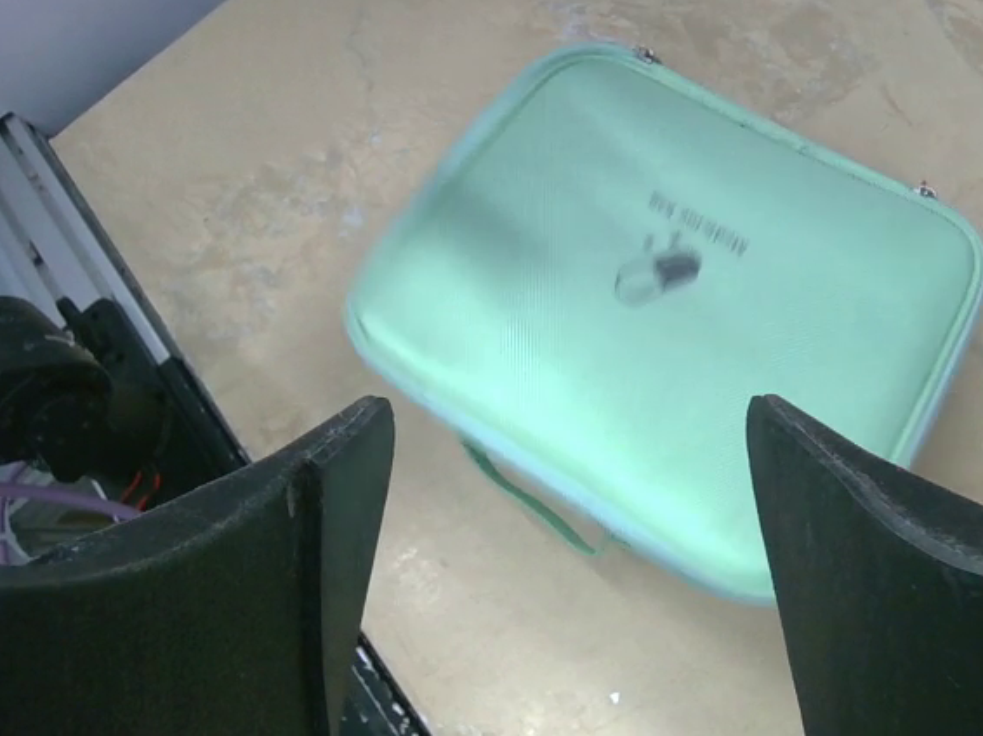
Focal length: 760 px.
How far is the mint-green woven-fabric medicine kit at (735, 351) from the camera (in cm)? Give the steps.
Real size ≈ 26.9 cm
Opposite edges: (419, 195), (920, 442)
Size in the image = sqrt((920 - 419)^2 + (442 - 195)^2) = 559 px
Depth = focal length * real size / size in the image = 760 * 26.9 / 559 = 36.6 cm
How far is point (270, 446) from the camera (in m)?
0.492
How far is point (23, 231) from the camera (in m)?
0.563
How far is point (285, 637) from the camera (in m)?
0.095
